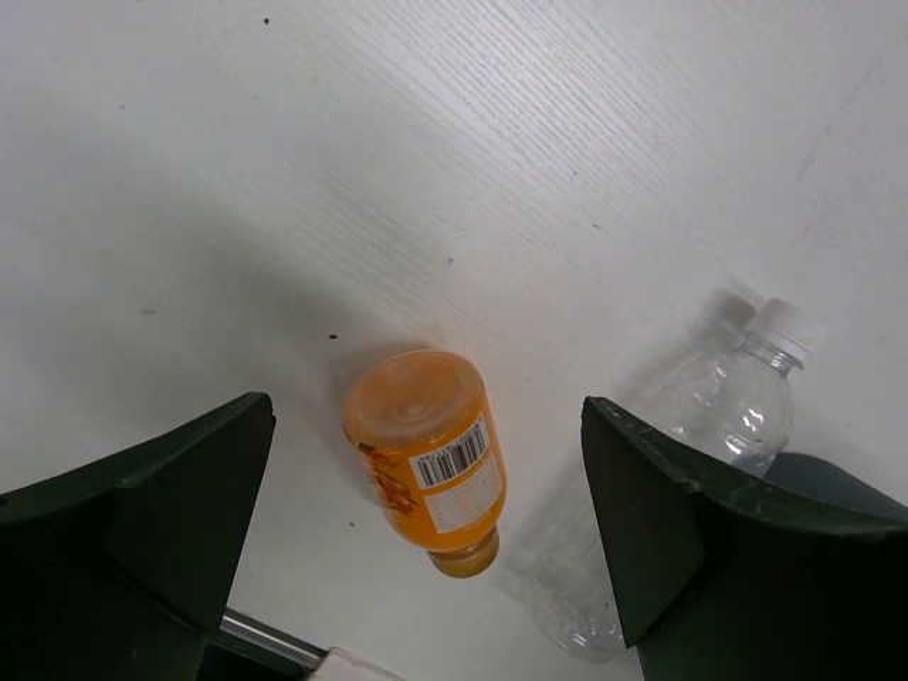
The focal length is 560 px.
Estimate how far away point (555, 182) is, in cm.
26.3
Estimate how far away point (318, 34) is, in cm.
22.9
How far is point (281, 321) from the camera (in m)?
0.268
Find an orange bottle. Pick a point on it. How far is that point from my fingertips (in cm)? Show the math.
Where the fingertips would meet: at (423, 408), depth ≈ 14.9 cm
Orange bottle: at (417, 417), depth ≈ 22.7 cm
Forward = object depth − fingertip depth = 22.7 − 14.9 = 7.8 cm
Right of the fingertips ≈ -0.5 cm
Down from the fingertips ≈ 1.2 cm
Straight-line distance = √(forward² + right² + down²) = √(7.8² + (-0.5)² + 1.2²) = 7.9 cm
